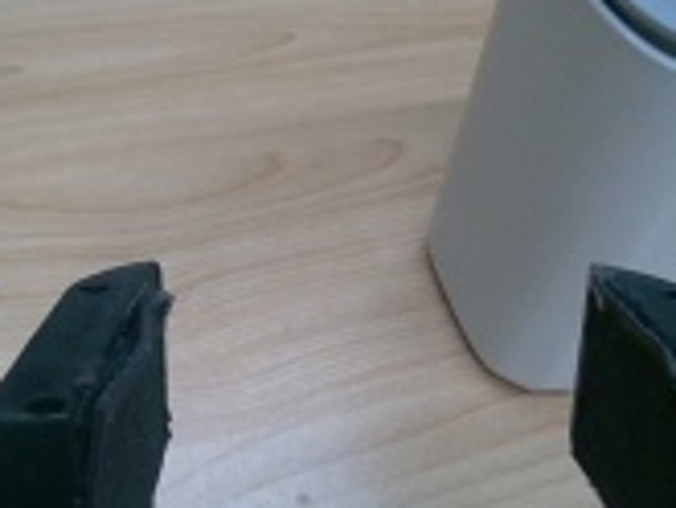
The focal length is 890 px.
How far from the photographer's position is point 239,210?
0.271m

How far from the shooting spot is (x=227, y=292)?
25.0 cm

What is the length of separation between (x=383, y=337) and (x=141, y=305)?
0.160 m

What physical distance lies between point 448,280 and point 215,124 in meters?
0.097

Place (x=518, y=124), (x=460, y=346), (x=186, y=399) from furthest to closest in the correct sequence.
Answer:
(x=460, y=346) > (x=186, y=399) > (x=518, y=124)

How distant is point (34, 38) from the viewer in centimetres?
30.7

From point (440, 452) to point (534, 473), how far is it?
2.5 cm

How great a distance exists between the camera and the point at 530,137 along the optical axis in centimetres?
20.0

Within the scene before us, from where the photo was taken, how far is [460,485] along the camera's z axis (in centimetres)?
22.3

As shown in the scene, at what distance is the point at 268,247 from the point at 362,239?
0.029 m

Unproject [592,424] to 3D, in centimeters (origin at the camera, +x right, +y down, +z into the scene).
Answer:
(2.8, 1.9, 9.9)

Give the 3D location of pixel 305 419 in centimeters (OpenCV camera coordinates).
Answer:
(-0.9, 4.3, 22.8)

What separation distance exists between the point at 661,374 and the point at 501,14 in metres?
0.137

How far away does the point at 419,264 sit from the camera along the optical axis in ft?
0.882

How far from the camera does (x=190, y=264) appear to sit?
0.834 feet

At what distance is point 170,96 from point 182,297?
0.085 metres

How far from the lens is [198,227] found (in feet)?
0.866

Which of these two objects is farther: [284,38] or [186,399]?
[284,38]

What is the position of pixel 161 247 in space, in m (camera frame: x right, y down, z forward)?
(-0.052, -0.002, 0.256)

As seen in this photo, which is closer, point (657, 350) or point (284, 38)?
point (657, 350)

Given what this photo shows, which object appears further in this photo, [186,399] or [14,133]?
[14,133]

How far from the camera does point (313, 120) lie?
0.303 metres

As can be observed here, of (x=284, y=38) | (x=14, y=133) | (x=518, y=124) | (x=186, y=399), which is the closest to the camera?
(x=518, y=124)
